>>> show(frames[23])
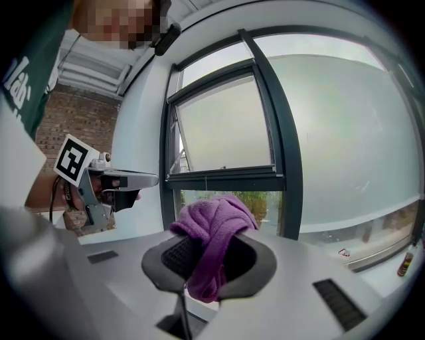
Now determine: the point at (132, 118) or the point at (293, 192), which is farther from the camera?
the point at (132, 118)

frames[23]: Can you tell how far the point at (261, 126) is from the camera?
24.4 inches

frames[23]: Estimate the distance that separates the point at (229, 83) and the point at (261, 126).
17.3 inches

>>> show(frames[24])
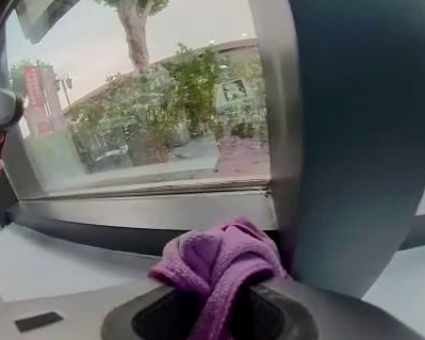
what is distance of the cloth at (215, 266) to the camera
3.4 inches

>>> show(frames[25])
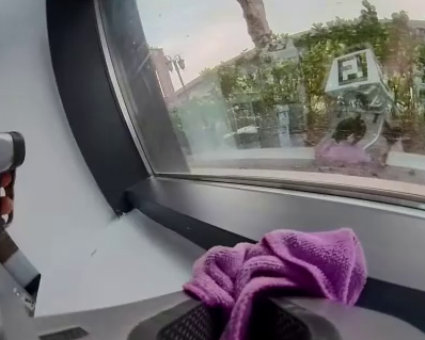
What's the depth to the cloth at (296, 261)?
2.8 inches

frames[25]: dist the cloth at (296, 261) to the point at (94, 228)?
17.9 inches

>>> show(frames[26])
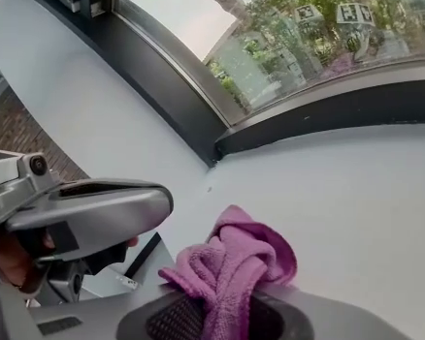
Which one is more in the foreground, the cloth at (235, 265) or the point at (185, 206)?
the cloth at (235, 265)

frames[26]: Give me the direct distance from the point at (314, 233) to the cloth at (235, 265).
3.3 inches

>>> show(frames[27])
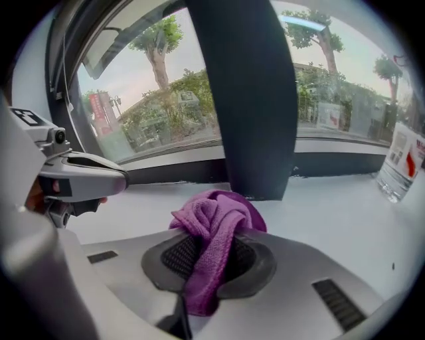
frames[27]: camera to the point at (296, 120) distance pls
2.6 inches

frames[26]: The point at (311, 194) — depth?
5.5 inches

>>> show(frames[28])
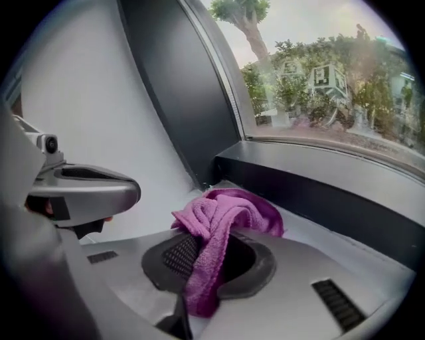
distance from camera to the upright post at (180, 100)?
4.6 inches

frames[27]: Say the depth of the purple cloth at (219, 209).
3.7 inches

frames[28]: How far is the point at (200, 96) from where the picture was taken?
5.1 inches

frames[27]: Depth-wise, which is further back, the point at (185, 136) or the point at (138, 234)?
the point at (185, 136)

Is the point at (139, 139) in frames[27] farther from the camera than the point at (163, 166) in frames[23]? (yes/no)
no

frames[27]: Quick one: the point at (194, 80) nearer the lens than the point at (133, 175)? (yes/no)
yes

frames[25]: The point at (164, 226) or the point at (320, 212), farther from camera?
the point at (164, 226)

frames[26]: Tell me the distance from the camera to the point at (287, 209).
5.8 inches

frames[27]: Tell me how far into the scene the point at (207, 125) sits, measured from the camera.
8.6 inches

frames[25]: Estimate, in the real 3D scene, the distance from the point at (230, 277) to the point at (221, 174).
6.6 inches

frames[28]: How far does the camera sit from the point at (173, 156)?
6.8 inches

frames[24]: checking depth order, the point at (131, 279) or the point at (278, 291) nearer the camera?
the point at (278, 291)

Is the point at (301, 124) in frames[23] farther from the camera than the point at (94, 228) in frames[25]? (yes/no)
yes

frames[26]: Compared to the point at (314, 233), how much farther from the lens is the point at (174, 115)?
11.0 inches

